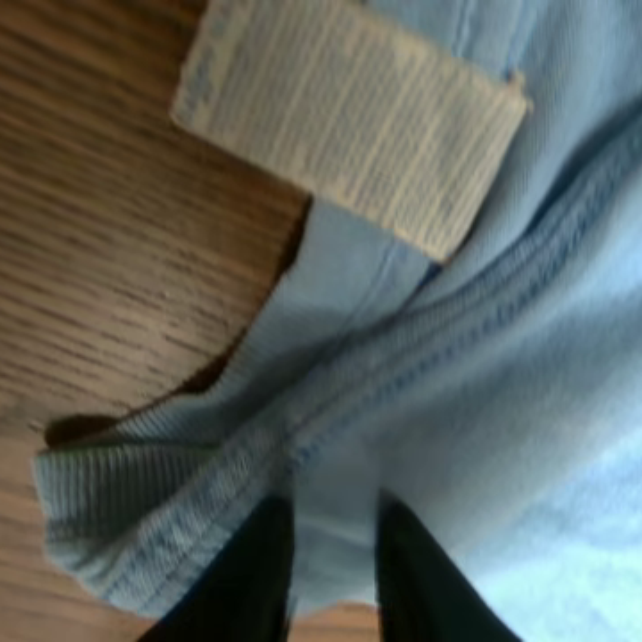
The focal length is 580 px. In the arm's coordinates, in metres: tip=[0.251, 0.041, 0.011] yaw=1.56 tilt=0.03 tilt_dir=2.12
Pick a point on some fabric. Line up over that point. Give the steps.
Fabric: pixel (616, 391)
Going straight down, the gripper lands at: (332, 477)
Offset right in the picture ≈ 0.050 m
Offset up in the picture ≈ 0.018 m
Picture right, in the arm's axes = (cos(yaw), sin(yaw)) = (cos(1.56), sin(1.56)) = (0.011, 1.000)
Picture up, in the arm's axes = (-sin(yaw), cos(yaw)) = (-1.000, 0.011)
Move = offset right · picture right + offset up · picture up = 0.050 · (0.011, 1.000) + 0.018 · (-1.000, 0.011) = (-0.017, 0.050) m
New position = tip + move = (0.251, 0.041) + (-0.017, 0.050) = (0.234, 0.091) m
Distance to move = √((-0.017)² + 0.050²) = 0.053 m
Lined up before the move (within 0.02 m)? 0.053 ≥ 0.02, so no
